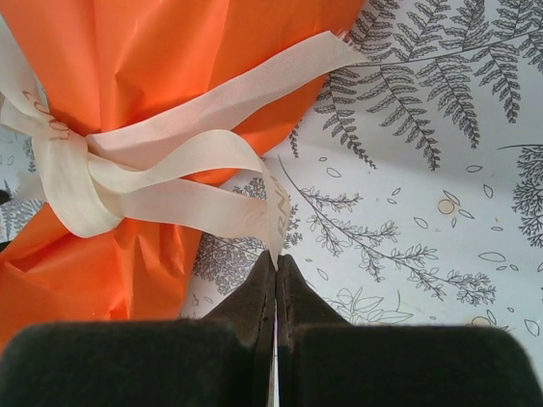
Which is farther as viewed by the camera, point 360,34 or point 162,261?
point 162,261

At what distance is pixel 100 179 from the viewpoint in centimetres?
18.1

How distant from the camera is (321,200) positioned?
8.25 inches

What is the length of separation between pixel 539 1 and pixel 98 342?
0.638 ft

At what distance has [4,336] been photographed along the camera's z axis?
0.217 m

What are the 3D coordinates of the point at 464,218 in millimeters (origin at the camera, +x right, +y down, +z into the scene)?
(93, 7, 179)

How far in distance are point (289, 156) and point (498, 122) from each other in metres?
0.103

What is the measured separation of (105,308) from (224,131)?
146mm

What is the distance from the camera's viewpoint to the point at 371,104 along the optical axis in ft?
0.616

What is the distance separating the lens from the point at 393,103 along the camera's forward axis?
183 millimetres

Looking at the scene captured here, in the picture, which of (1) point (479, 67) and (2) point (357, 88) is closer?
(1) point (479, 67)

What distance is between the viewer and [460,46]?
0.166 meters

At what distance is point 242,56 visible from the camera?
155mm

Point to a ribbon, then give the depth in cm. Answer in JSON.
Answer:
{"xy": [175, 166], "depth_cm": 18.2}

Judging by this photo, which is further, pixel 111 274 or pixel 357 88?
pixel 111 274

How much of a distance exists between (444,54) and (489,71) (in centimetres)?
2.1

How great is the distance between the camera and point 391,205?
19.3 cm

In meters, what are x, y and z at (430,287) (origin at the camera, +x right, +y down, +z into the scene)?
(0.083, 0.044, 0.193)
